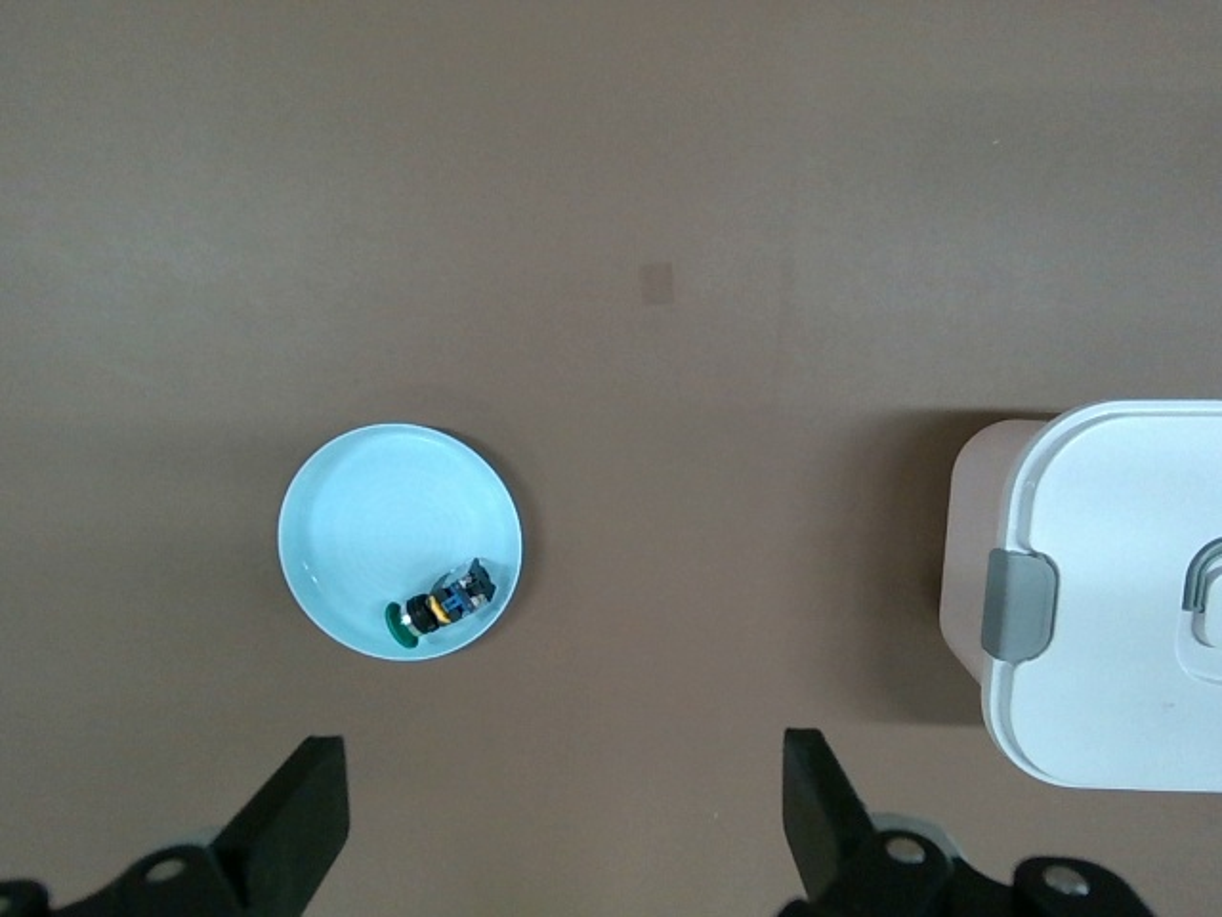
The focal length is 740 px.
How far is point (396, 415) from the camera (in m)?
0.556
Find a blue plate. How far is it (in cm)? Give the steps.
Pixel: (365, 516)
Edge pixels: (313, 454), (488, 630)
Apparent span = √((488 - 313)² + (630 - 454)²) = 248 px
Real span ≈ 18.3 cm
Depth = focal length × real span / apparent span = 740 × 18.3 / 248 = 54.6 cm
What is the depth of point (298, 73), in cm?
51.7
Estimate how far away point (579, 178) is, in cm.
52.9
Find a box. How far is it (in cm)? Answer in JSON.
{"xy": [1108, 612], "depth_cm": 42.8}
